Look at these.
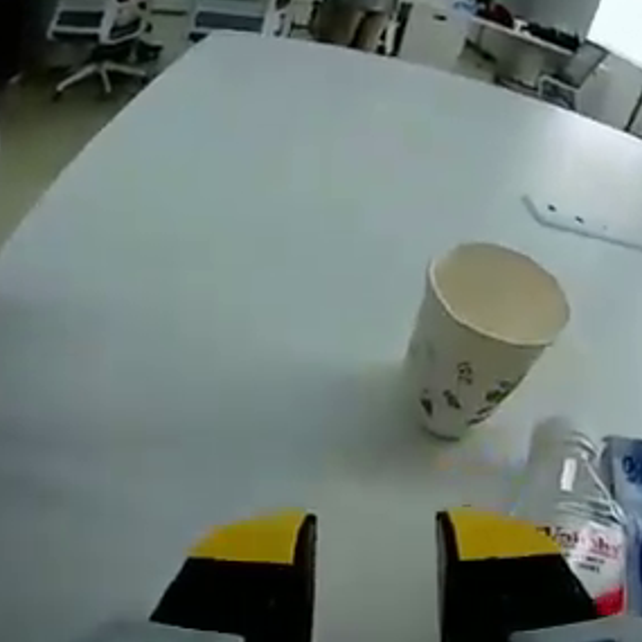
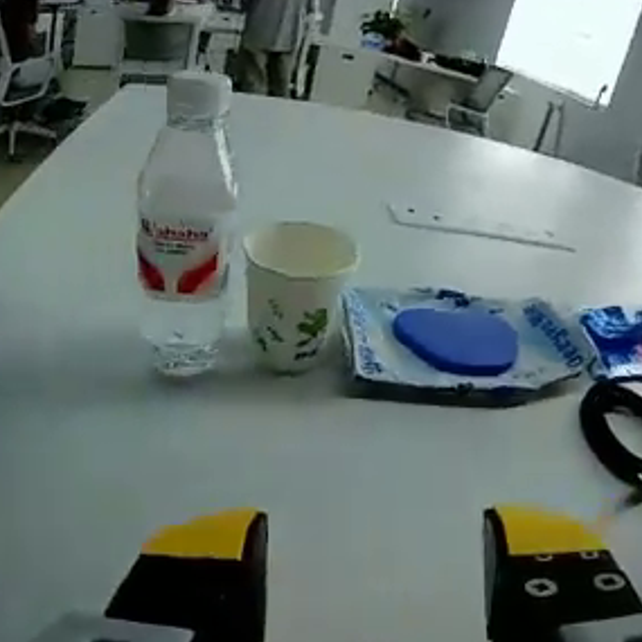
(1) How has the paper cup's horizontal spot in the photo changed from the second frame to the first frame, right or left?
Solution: Right
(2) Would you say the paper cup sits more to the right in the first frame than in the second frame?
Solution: Yes
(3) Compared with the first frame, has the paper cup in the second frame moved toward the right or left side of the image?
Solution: Left
